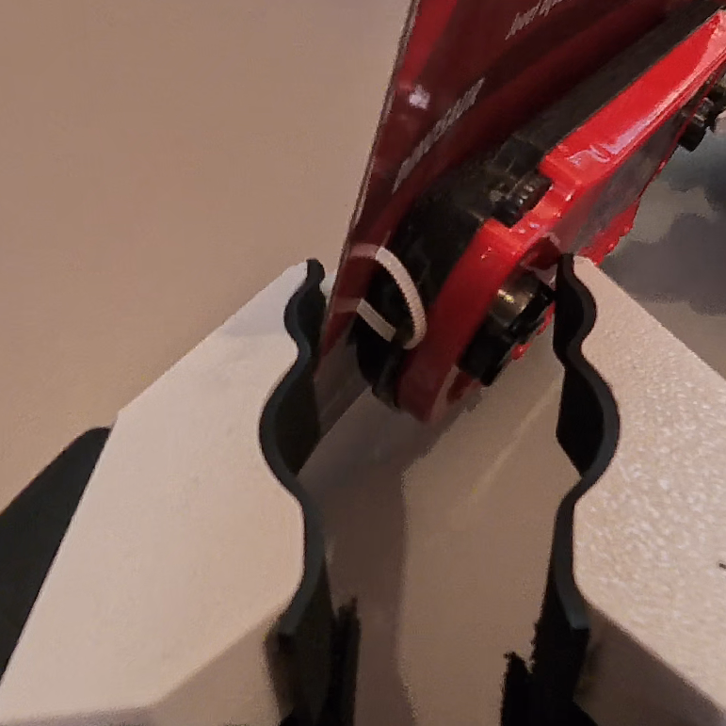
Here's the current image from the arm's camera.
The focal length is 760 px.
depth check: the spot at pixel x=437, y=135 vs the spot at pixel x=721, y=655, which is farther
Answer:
spot at pixel x=437, y=135
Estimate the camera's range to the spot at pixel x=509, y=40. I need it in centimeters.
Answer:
11.4
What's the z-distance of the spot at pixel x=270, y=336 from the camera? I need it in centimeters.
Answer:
11.1
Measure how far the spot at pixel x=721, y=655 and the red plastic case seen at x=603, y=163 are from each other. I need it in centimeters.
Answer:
9.2
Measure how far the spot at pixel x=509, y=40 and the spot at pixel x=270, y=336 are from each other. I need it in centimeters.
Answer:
5.8
